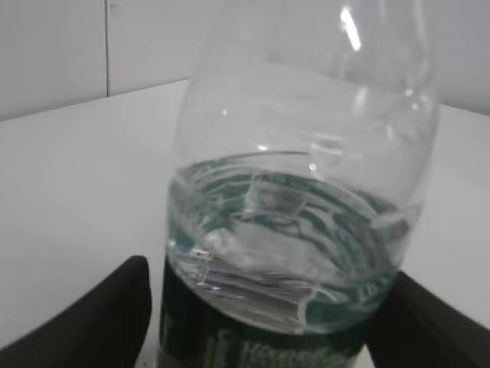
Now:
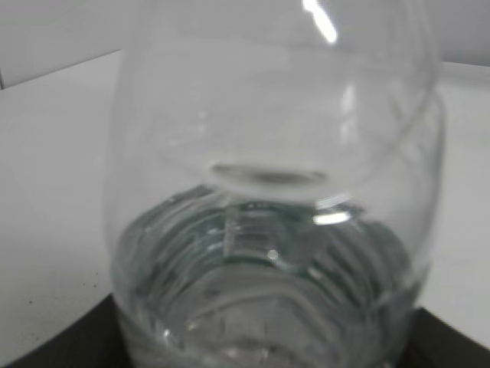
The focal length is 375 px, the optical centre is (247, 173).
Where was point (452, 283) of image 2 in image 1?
out of view
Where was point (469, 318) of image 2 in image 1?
out of view
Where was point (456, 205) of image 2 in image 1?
out of view
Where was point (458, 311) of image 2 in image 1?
out of view
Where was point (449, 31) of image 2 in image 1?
out of view
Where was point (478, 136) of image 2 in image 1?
out of view
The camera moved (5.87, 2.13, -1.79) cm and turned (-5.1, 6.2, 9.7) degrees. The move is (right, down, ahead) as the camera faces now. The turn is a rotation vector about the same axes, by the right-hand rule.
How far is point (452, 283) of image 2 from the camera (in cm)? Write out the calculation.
Match in image 1: out of view, so can't triangulate
Depth ≈ 16.9 cm
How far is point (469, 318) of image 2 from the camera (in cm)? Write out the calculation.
Match in image 1: out of view, so can't triangulate
Depth ≈ 15.4 cm
